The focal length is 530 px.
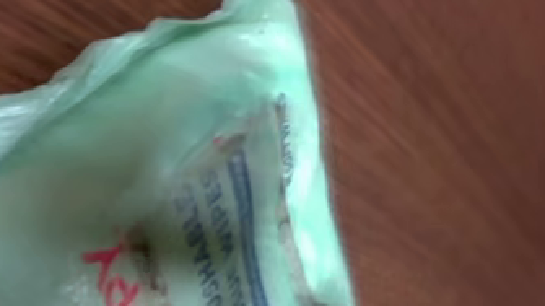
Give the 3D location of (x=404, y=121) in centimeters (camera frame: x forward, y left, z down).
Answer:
(18.1, -4.3, -1.1)

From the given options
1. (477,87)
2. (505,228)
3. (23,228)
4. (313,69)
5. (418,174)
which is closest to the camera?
(23,228)

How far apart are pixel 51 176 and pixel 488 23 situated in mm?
191

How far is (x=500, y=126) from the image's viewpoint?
9.62 inches

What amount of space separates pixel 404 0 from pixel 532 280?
0.22m

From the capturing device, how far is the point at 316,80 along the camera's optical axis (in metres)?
0.14

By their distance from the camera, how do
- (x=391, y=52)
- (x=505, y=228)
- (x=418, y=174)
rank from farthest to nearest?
(x=505, y=228), (x=418, y=174), (x=391, y=52)

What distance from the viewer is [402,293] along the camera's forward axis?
20.2cm

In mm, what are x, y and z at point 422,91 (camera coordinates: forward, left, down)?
(187, -51, -21)

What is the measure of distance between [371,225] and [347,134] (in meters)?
0.04

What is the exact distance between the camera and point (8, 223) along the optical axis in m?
0.07

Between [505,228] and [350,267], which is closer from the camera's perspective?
[350,267]

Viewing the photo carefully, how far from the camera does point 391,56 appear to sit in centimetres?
16.8

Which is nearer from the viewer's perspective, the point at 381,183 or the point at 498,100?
the point at 381,183

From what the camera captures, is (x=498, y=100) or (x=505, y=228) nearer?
(x=498, y=100)

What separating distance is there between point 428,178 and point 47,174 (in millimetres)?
154

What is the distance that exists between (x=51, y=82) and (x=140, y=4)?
0.080 feet

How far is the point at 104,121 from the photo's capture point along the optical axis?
82 millimetres

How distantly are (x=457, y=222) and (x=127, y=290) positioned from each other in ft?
0.59

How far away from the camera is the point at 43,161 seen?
0.08 m

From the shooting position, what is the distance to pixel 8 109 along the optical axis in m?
0.08

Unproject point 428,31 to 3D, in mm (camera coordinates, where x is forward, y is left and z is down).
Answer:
(183, -52, -41)

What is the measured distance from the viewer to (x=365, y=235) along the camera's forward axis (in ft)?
0.57
